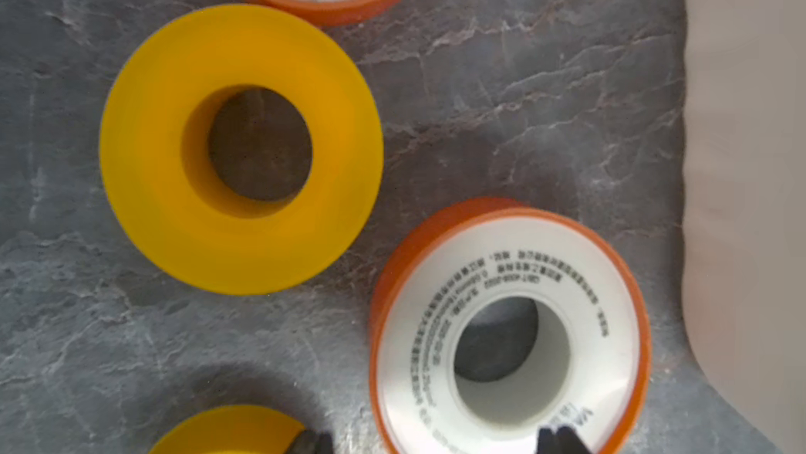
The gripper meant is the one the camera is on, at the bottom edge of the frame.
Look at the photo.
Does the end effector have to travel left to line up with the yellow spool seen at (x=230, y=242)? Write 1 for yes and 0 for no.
1
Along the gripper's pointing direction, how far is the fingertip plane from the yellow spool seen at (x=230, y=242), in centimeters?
2.9 centimeters ahead.
